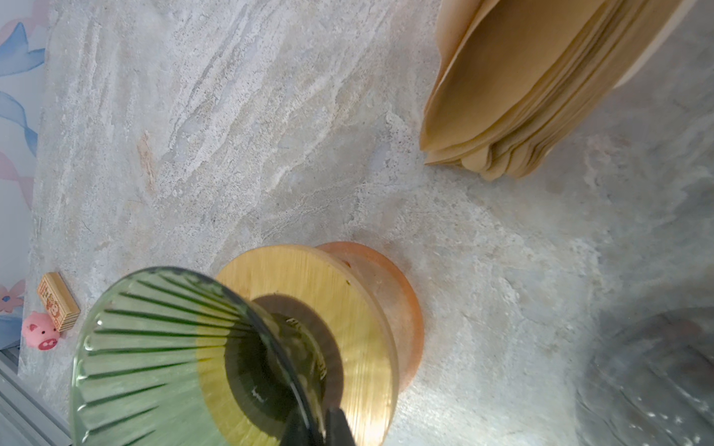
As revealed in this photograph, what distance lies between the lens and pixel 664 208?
0.613ft

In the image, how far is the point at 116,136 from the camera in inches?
12.75

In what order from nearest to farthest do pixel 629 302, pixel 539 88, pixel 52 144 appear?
pixel 539 88
pixel 629 302
pixel 52 144

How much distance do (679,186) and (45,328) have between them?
1.792 feet

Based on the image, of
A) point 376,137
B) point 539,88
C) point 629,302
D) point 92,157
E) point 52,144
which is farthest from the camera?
point 52,144

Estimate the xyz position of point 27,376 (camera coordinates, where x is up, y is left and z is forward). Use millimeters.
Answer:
(-189, 431, 388)

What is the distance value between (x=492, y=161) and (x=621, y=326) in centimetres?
10.5

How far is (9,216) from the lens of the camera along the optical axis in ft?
1.36

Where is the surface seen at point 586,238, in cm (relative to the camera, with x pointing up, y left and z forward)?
(-0.8, -12.0, 19.7)

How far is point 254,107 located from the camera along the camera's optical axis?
0.27m

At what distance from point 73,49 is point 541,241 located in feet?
1.58

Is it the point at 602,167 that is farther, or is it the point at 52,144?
the point at 52,144

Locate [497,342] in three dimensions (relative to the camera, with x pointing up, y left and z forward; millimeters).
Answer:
(-67, -81, 211)

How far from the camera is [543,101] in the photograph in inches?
5.94

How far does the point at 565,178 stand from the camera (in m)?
0.20

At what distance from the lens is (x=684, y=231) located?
185 mm

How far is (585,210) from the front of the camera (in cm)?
19.7

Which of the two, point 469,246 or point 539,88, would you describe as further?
point 469,246

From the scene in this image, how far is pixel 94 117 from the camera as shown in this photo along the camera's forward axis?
33.5cm

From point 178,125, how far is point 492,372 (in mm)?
308

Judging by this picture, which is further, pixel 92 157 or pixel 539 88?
pixel 92 157

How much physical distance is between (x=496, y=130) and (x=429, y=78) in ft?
0.24

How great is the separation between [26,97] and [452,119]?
55.4 centimetres
